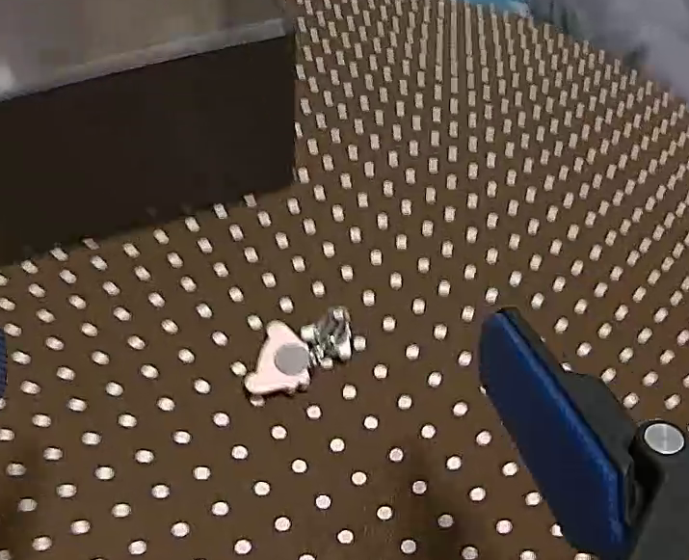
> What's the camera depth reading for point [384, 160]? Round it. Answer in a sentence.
The camera is 24 centimeters from point [384, 160].
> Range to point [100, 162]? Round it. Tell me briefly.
17 centimeters.
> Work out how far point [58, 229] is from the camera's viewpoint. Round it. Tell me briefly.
Roughly 19 centimeters.
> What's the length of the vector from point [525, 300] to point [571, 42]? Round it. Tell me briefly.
About 20 centimeters, straight-line.
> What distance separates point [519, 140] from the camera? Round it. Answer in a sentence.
The depth is 25 centimeters.
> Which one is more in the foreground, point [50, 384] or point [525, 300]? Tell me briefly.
Point [50, 384], I think.
